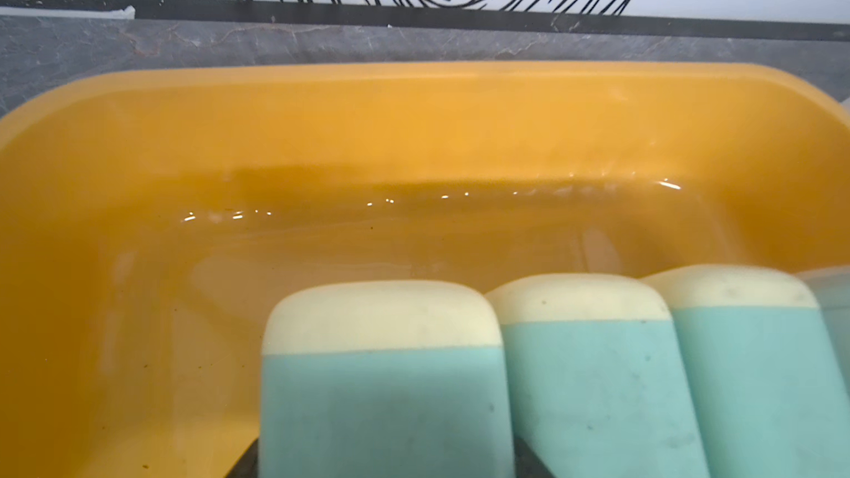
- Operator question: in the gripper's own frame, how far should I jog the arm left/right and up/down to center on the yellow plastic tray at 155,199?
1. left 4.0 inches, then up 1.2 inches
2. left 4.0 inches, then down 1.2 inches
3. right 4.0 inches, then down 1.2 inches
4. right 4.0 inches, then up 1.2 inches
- 1
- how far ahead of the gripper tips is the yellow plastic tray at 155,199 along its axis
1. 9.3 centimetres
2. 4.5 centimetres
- 1
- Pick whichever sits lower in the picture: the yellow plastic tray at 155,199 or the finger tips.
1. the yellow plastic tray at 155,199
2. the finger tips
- 2
